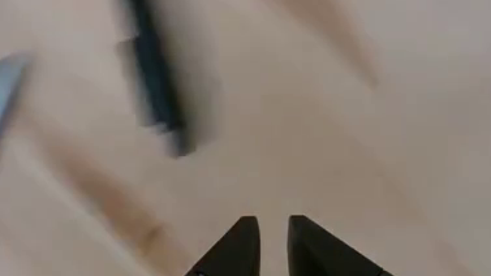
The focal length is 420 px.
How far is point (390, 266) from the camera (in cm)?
14.6
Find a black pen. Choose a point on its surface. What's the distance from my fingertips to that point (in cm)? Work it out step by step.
Where the fingertips would meet: pixel (281, 238), depth ≈ 11.0 cm
Black pen: pixel (149, 44), depth ≈ 13.5 cm
Ahead = object depth - fingertip depth = 13.5 - 11.0 = 2.5 cm
Right of the fingertips ≈ -4.0 cm
Down from the fingertips ≈ -5.8 cm
Total distance = √(ahead² + right² + down²) = √(2.5² + (-4.0)² + (-5.8)²) = 7.5 cm
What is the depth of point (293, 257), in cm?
9.3
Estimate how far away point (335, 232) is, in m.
0.145
